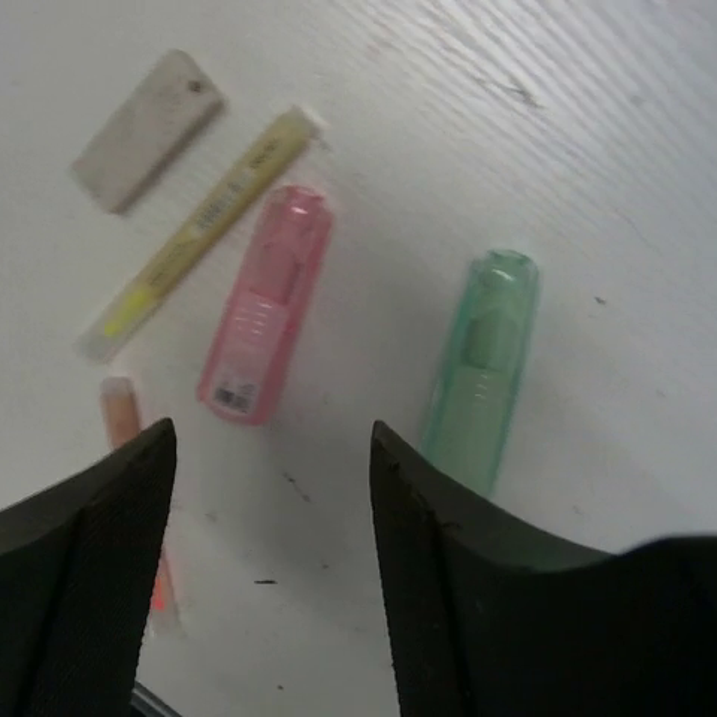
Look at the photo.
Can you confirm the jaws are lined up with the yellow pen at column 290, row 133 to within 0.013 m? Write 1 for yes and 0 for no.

0

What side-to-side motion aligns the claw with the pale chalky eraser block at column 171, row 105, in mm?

About 33 mm to the left.

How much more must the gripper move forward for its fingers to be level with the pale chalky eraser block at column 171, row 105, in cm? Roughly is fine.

It's 10 cm.

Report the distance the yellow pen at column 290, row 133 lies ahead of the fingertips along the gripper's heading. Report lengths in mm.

I'd say 88 mm.

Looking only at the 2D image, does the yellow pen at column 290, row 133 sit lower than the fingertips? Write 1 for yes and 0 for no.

0.

